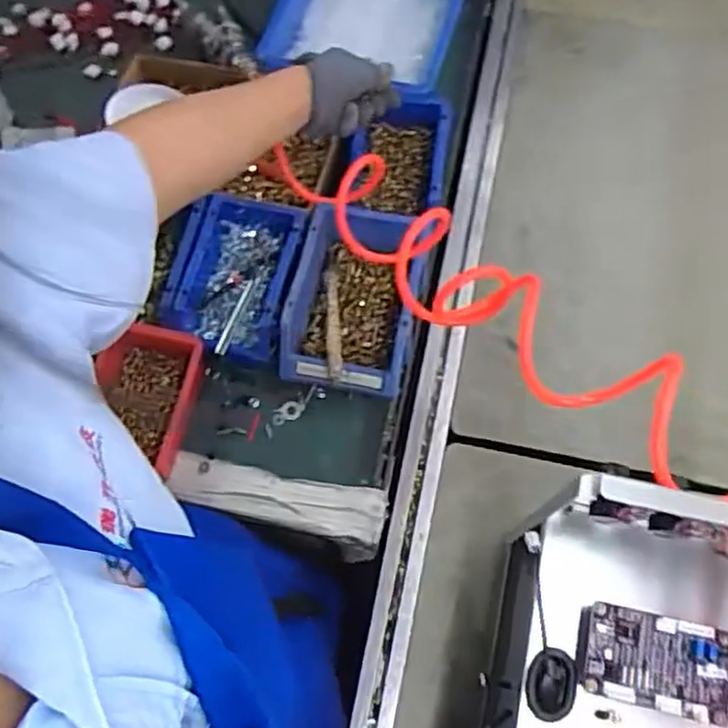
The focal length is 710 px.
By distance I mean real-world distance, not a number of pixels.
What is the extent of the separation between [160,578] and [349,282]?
49.3 centimetres

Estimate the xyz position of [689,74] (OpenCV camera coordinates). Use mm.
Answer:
(419, -373, 913)

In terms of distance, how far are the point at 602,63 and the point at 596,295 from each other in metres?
0.338

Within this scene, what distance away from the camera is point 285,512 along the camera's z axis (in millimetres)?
688

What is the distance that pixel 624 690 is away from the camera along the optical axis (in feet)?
1.528

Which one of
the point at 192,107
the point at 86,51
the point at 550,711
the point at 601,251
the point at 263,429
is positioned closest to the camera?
the point at 550,711

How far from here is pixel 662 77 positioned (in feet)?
2.981

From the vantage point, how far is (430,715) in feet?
2.131

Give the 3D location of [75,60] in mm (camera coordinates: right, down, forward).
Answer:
(-372, -391, 913)

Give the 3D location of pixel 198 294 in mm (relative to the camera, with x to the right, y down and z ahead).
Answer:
(-174, -73, 745)

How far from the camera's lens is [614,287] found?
2.650 feet

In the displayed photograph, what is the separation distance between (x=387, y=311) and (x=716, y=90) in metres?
0.539

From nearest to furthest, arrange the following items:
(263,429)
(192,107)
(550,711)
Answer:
(550,711)
(192,107)
(263,429)

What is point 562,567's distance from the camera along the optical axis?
1.964 feet

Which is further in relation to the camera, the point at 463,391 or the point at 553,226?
the point at 553,226

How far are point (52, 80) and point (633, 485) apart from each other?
2.827 feet

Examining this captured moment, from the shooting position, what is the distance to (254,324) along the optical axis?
0.737 metres

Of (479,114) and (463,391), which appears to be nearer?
(463,391)

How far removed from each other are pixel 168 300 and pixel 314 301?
0.494ft

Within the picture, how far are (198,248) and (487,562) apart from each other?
0.436 m

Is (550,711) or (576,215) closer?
(550,711)

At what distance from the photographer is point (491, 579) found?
695mm

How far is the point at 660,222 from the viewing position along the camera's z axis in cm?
84.5
